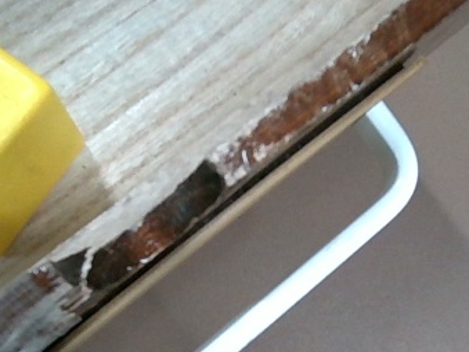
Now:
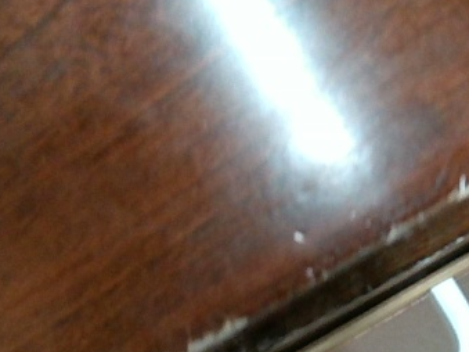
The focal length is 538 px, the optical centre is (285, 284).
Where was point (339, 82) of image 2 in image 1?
out of view
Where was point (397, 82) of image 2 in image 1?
out of view
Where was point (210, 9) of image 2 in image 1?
out of view
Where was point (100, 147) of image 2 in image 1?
out of view
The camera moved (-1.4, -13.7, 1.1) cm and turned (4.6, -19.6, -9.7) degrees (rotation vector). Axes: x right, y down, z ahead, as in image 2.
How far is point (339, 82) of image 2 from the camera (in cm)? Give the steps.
In image 1: out of view, so can't triangulate
Estimated depth ~ 11.1 cm
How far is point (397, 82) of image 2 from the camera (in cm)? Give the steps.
In image 1: out of view, so can't triangulate
Estimated depth ~ 10.9 cm
